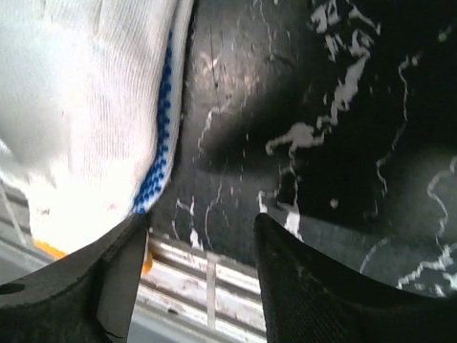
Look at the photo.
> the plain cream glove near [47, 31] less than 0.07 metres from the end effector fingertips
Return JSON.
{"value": false}
